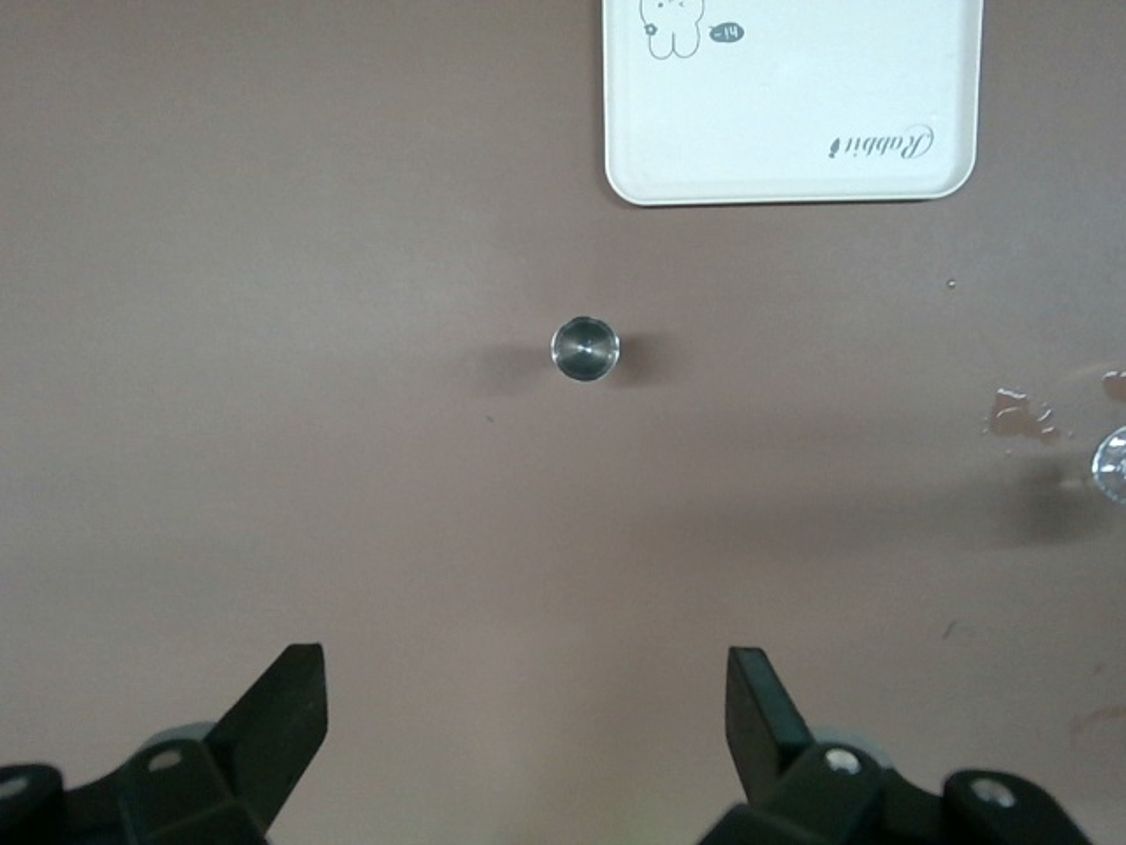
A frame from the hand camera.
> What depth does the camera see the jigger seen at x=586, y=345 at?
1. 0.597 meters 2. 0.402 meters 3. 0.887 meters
1
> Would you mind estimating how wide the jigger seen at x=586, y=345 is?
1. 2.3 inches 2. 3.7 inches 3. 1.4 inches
1
